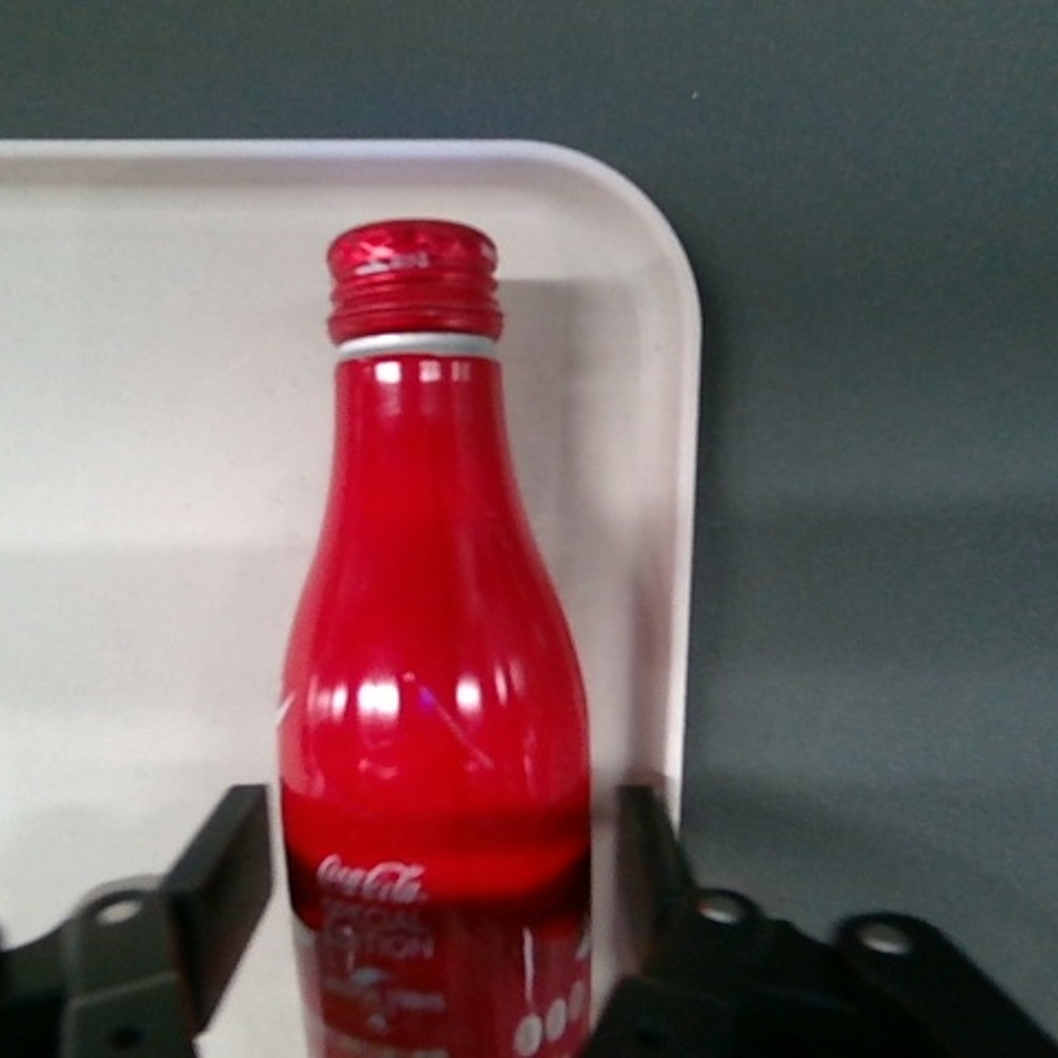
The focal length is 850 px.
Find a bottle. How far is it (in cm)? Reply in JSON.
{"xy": [433, 640], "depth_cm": 12.7}
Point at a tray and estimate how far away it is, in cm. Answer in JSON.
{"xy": [36, 441], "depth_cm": 17.4}
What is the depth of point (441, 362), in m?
0.131
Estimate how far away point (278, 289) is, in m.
0.169
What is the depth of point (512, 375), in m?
0.168
